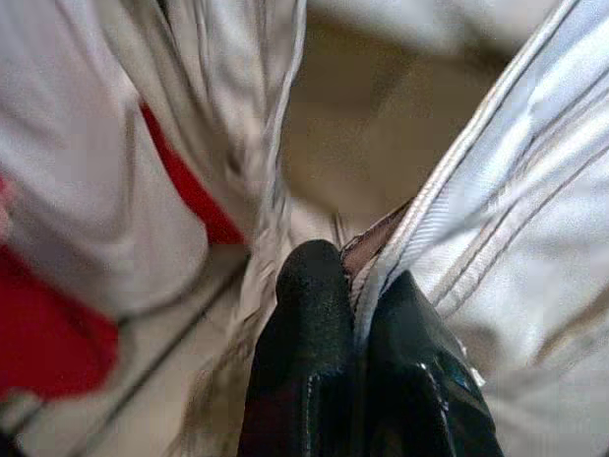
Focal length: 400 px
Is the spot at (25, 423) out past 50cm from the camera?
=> Yes
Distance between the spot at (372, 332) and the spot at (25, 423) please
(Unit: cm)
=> Roughly 105.6cm in a straight line.
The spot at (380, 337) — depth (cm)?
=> That's 6.4cm.
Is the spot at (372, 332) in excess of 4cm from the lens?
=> Yes
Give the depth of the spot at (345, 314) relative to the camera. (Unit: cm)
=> Somewhere near 6.7cm.
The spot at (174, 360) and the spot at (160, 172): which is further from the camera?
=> The spot at (174, 360) is deeper.
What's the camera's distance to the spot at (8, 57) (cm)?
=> Somewhere near 44.5cm.
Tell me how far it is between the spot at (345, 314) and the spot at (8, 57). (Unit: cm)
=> Close to 54.3cm.
